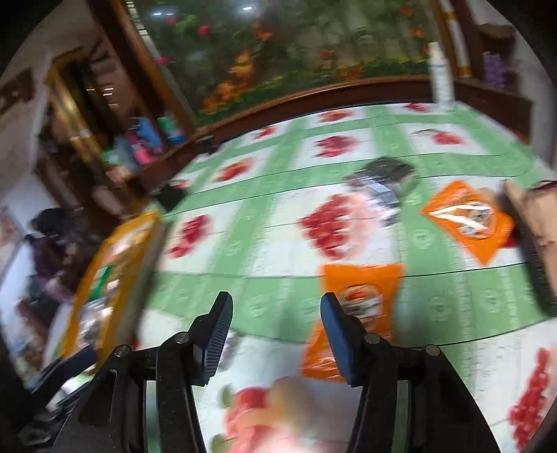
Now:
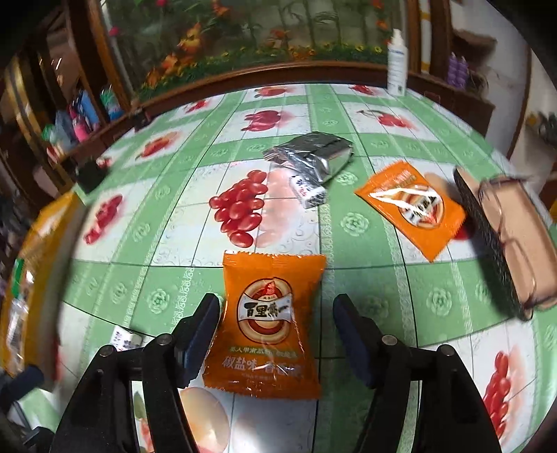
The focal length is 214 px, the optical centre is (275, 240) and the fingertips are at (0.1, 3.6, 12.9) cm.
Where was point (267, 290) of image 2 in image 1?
[359, 293]
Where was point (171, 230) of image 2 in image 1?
[265, 247]
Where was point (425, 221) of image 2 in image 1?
[479, 233]
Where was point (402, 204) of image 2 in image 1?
[459, 219]
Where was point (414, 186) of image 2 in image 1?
[470, 203]
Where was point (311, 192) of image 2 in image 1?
[386, 213]
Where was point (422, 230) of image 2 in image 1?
[476, 241]
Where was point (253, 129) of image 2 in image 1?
[326, 155]
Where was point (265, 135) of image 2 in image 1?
[339, 160]
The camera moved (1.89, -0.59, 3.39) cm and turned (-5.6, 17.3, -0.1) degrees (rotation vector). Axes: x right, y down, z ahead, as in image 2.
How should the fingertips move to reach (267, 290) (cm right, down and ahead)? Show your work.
Match in image 1: (359, 293)
Lens distortion: too large to triangulate
Estimated depth ≈ 12.4 cm
Right of the camera = (x − centre x) × depth ÷ focal length = (267 − 275) × 12.4 ÷ 214 = -0.5 cm
Down from the camera = (y − centre y) × depth ÷ focal length = (290 − 240) × 12.4 ÷ 214 = 2.9 cm
From the fingertips = (right, down, depth) − fingertips = (-0.5, 2.9, 12.4) − (0.1, 3.6, 12.9) = (-0.6, -0.7, -0.5) cm
Between the fingers? yes
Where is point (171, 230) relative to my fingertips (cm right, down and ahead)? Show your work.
Match in image 1: (265, 247)
Lens distortion: too large to triangulate
Estimated depth ≈ 18.6 cm
Right of the camera ≈ -9.8 cm
Down from the camera ≈ -0.9 cm
From the fingertips = (right, down, depth) − fingertips = (-9.8, -0.9, 18.6) − (0.1, 3.6, 12.9) = (-9.9, -4.5, 5.7) cm
Between the fingers? no
